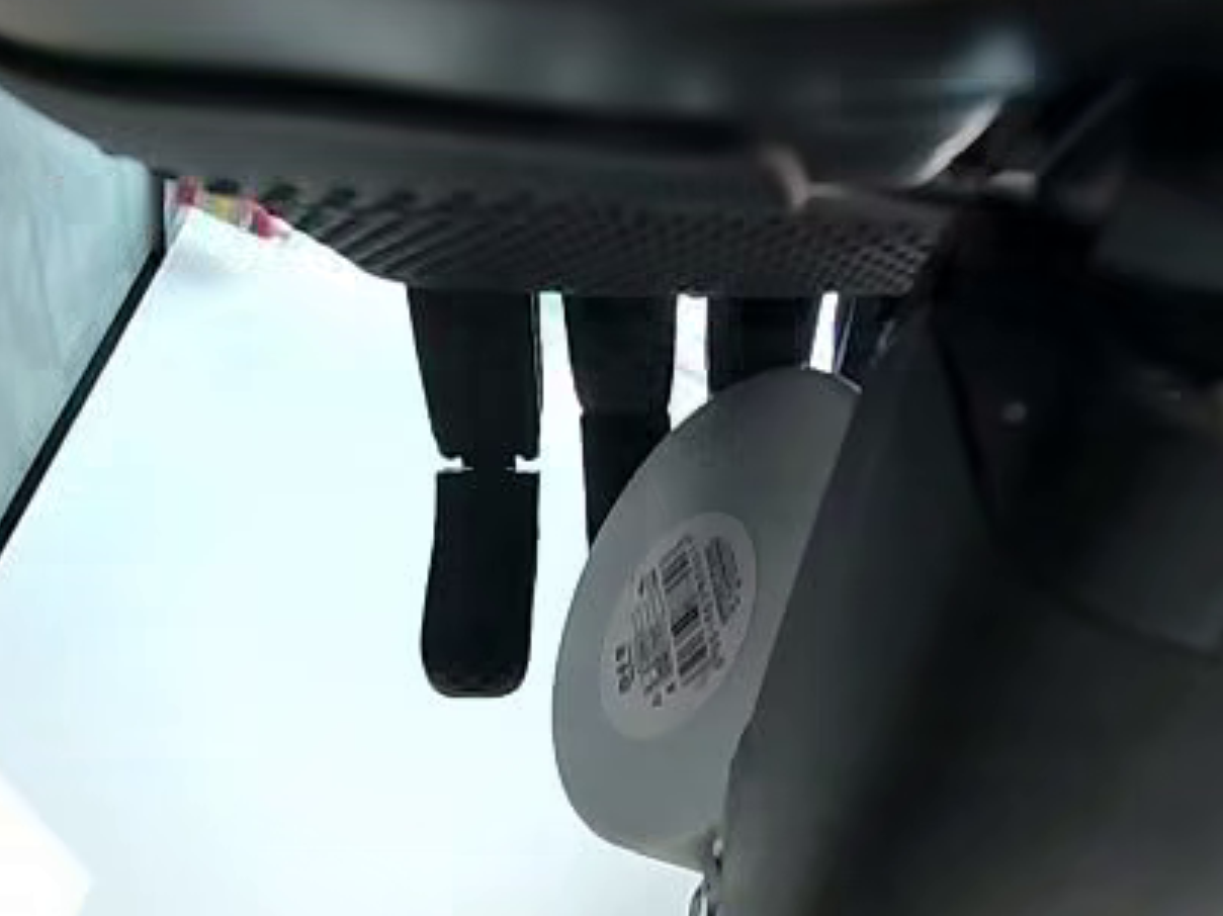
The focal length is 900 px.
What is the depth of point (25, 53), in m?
0.054
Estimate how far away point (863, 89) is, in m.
0.049
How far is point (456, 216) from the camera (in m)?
0.076
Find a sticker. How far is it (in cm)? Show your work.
Location: (678, 629)
Endpoints: (626, 731), (732, 520)
Span in the image = √((732 - 626)² + (731 - 520)²) = 236 px
True span ≈ 3.2 cm
Distance from the camera = focal length · true span / span in the image = 900 · 3.2 / 236 = 12.2 cm
